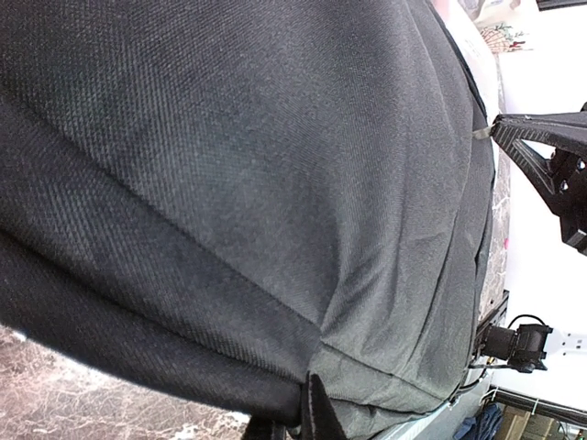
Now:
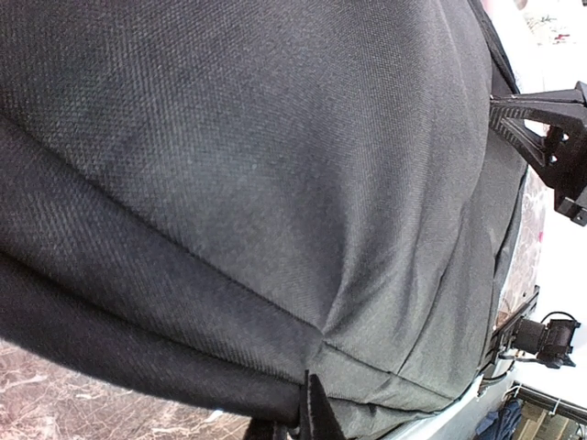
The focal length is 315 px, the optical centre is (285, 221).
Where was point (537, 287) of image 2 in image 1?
[506, 292]
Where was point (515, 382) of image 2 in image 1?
[491, 386]
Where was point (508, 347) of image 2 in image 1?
[478, 356]
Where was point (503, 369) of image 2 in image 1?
[475, 377]
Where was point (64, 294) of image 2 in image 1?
on the gripper
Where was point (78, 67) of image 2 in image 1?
on the gripper
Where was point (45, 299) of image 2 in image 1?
on the gripper
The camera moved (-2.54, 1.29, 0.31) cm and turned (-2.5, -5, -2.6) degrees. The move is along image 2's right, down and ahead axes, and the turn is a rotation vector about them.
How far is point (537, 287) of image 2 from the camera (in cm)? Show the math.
Same point in image 1: (506, 292)
Lens distortion: too large to triangulate
Estimated depth ≈ 59.4 cm
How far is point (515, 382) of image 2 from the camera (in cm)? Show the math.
Same point in image 1: (491, 386)
Lens distortion: too large to triangulate
Estimated depth ≈ 62.9 cm
